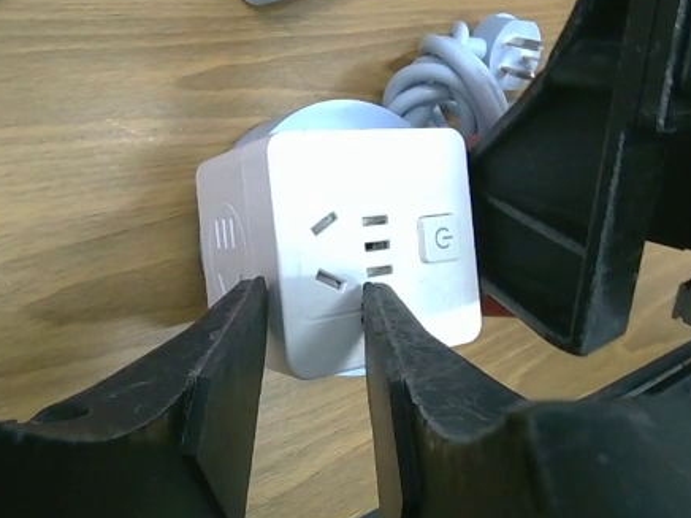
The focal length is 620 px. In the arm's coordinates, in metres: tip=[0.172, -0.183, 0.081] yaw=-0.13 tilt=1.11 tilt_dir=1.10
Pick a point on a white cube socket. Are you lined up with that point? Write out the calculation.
White cube socket: at (343, 249)
Going straight down, the gripper lands at: (314, 293)
Gap right in the image: about 0.005 m
Gap up in the image: about 0.011 m
Image right, in the arm's axes = (cos(yaw), sin(yaw)) = (cos(-0.13), sin(-0.13)) = (0.992, -0.130)
Image up, in the arm's axes = (-sin(yaw), cos(yaw)) = (0.130, 0.992)
Move = gap right * image right + gap up * image up = 0.005 * (0.992, -0.130) + 0.011 * (0.130, 0.992) = (0.006, 0.010) m
Goal = tip + move = (0.172, -0.183) + (0.006, 0.010) = (0.178, -0.173) m
Distance to move = sqrt(0.006^2 + 0.010^2) = 0.012 m
Lined up (within 0.02 m)? 0.012 < 0.02, so yes
